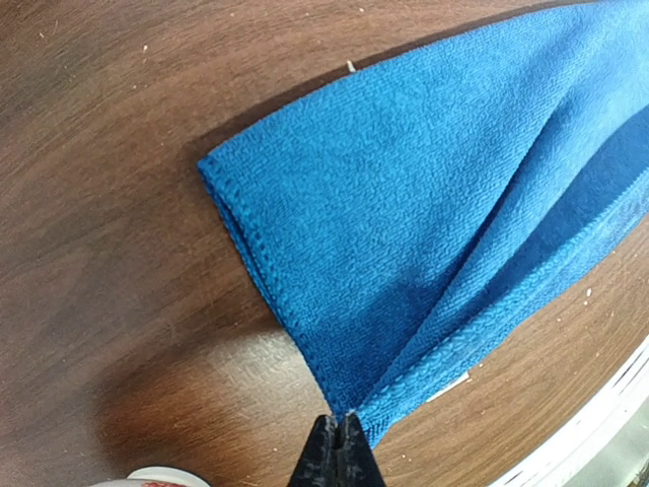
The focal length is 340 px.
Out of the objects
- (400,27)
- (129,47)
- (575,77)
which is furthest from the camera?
(575,77)

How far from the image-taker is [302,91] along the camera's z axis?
10.6cm

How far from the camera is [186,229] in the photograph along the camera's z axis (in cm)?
10.7

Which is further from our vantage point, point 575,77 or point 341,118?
point 575,77

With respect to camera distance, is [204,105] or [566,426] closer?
[204,105]

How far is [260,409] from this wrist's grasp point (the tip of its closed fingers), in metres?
0.052

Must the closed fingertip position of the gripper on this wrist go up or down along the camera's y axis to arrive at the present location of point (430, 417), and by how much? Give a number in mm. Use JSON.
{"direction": "down", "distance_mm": 32}

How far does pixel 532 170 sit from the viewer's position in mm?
132

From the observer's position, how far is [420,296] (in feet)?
0.417

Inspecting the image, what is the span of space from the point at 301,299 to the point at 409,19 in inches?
4.46

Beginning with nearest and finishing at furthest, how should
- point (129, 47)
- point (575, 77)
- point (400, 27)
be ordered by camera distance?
point (129, 47) → point (400, 27) → point (575, 77)

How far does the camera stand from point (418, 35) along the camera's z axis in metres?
0.110

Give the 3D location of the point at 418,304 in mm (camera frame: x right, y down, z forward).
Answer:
(33, 20, 128)

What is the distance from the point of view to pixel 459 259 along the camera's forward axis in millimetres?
128

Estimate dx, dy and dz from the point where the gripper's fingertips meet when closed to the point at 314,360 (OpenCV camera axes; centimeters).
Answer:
(-0.8, -1.4, 2.7)

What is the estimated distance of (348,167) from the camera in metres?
0.114

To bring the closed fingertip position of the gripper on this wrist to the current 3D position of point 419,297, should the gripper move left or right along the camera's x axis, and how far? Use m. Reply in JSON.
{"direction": "right", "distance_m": 0.032}

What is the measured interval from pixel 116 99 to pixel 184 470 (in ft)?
0.523

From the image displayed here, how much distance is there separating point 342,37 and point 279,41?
22 mm

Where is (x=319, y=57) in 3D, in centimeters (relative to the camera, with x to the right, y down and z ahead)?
(-0.4, -6.7, 10.4)

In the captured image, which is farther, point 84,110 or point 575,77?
point 575,77

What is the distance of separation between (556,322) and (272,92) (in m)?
0.191

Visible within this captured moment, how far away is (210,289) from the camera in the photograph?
114mm

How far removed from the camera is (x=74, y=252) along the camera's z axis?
9.7 cm

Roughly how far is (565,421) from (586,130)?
22.3 centimetres

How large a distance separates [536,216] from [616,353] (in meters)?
0.196

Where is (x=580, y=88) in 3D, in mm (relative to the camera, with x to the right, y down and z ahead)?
(133, -88, 135)
